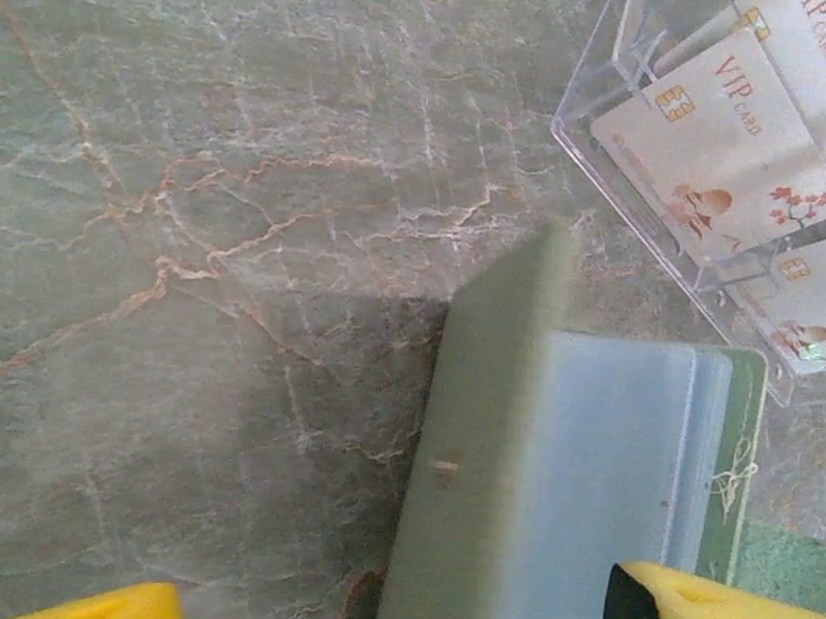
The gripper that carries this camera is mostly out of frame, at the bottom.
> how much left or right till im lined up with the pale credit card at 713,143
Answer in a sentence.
The left-right offset of the pale credit card at 713,143 with respect to the end effector is 11.1 cm right.
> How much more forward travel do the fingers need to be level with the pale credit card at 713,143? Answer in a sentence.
The approach depth from the fingertips to the pale credit card at 713,143 is about 15.9 cm.
